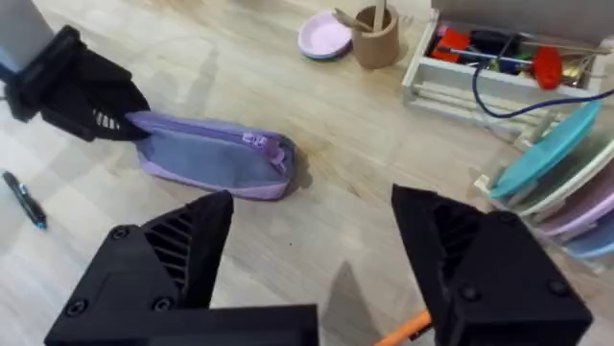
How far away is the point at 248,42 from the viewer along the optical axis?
53.9 cm

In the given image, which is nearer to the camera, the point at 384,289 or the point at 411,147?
the point at 384,289

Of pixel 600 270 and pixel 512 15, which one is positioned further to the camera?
pixel 512 15

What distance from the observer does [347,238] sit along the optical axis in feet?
1.26

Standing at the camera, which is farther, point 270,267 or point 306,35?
point 306,35

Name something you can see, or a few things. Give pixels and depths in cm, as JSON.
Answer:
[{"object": "dish rack", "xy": [566, 183], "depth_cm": 25.8}]

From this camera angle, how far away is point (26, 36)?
1.123ft

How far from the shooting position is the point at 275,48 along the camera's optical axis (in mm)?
522

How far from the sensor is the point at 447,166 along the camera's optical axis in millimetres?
391

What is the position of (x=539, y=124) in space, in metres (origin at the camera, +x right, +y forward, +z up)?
(0.223, 0.342, 0.042)

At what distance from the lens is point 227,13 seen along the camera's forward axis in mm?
577

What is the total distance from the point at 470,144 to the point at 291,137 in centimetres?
21.3

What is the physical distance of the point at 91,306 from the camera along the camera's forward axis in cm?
10.8

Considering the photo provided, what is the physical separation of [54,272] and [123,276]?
0.44 meters

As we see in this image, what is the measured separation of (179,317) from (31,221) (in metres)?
0.53

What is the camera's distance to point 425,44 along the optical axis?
16.20 inches

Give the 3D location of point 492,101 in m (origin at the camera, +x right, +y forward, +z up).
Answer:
(0.204, 0.395, 0.075)

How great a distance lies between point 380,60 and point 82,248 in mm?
457
